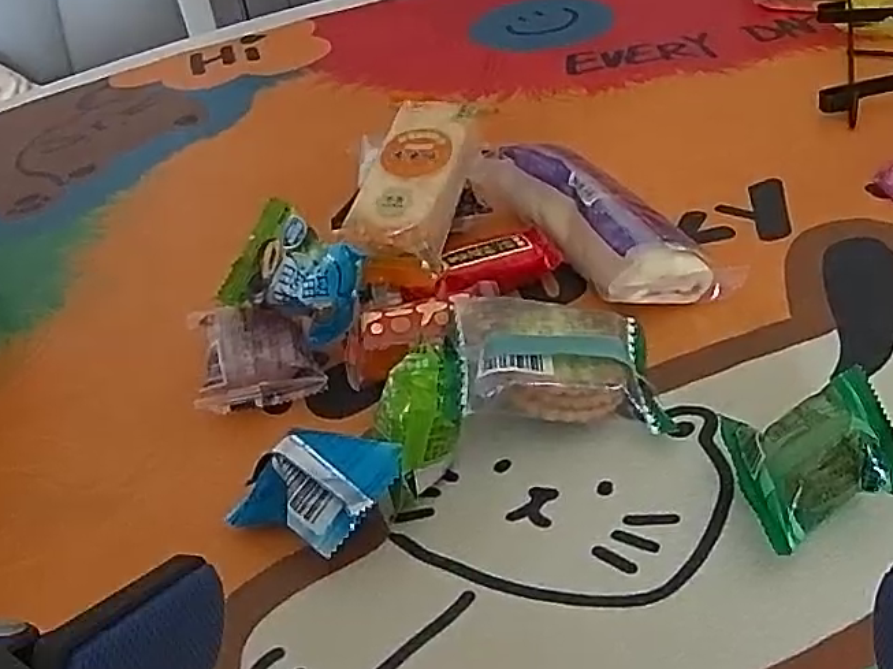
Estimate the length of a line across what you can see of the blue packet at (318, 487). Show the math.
True size ≈ 3.6 cm
Edges: (301, 539), (337, 434)
Size in the image = √((337 - 301)² + (539 - 434)²) = 111 px
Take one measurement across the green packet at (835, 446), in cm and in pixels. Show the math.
True size ≈ 5.3 cm
Edges: (742, 492), (890, 421)
Size in the image = √((890 - 742)² + (492 - 421)²) = 164 px
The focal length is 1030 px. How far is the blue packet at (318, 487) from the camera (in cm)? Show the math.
Depth = focal length × true size / size in the image = 1030 × 3.6 / 111 = 33.4 cm
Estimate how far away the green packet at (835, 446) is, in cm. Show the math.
Depth = focal length × true size / size in the image = 1030 × 5.3 / 164 = 33.3 cm
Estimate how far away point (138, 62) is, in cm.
69.3
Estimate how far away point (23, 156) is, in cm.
59.5
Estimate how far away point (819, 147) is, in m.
0.503
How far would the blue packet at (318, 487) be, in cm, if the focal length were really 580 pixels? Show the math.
Depth = focal length × true size / size in the image = 580 × 3.6 / 111 = 18.8 cm
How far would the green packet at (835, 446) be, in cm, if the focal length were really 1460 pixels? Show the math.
Depth = focal length × true size / size in the image = 1460 × 5.3 / 164 = 47.2 cm
